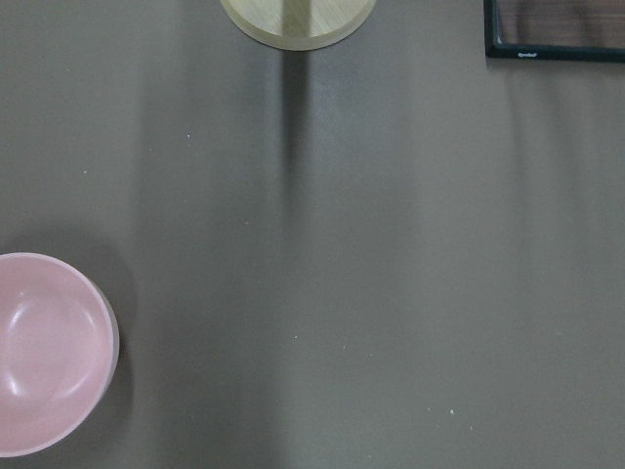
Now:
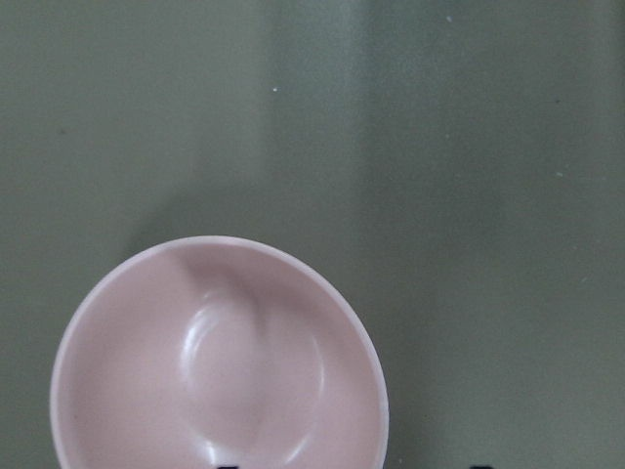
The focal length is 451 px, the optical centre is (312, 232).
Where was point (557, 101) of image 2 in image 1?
[243, 183]
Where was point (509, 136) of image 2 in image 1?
[217, 201]
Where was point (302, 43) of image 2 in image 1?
[103, 146]
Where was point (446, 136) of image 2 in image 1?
[183, 200]
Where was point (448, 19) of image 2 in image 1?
[187, 137]
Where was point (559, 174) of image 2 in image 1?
[244, 222]
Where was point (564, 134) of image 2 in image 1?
[247, 201]
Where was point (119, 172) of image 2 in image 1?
out of view
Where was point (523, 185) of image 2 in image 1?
[225, 228]
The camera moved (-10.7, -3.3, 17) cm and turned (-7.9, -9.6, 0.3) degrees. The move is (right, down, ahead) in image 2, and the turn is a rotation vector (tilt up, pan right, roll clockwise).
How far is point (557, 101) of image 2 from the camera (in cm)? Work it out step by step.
In image 1: (243, 183)
Lens distortion: small
With the camera's turn undone = (243, 183) rotated by (7.9, 9.6, -0.3) degrees = (318, 120)
Shift in x = 318 - 557 = -239 px
Pixels from centre = 318 - 312 = 6 px
Depth = (focal length * move right - pixels from centre * move ahead) / shift = (451 * (-10.7) - 6 * 17) / (-239) = (-4825.7 - 102) / (-239) = -4927.7 / (-239) = 20.6 cm
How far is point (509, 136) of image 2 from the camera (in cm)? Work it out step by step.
In image 1: (217, 201)
Lens distortion: small
With the camera's turn undone = (217, 201) rotated by (7.9, 9.6, -0.3) degrees = (293, 139)
Shift in x = 293 - 509 = -216 px
Pixels from centre = 293 - 312 = -19 px
Depth = (focal length * move right - pixels from centre * move ahead) / shift = (451 * (-10.7) - (-19) * 17) / (-216) = (-4825.7 - (-323)) / (-216) = -4502.7 / (-216) = 20.8 cm
